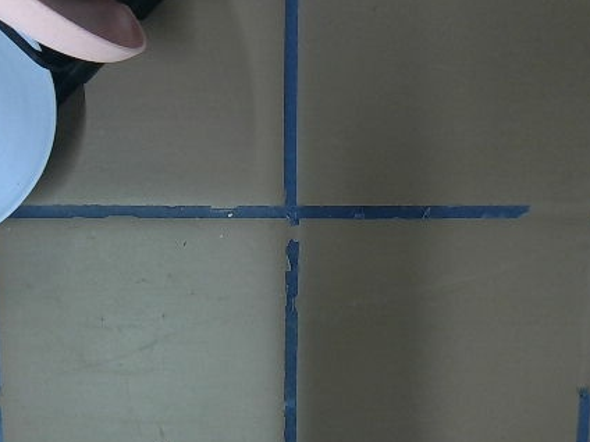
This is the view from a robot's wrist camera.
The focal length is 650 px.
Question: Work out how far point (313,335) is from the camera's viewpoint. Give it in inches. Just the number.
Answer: 20.5

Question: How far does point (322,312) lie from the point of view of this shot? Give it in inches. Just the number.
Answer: 20.4

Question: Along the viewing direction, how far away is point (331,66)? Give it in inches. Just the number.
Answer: 19.5

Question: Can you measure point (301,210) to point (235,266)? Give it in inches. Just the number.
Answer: 2.7

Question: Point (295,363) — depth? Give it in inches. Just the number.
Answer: 20.5

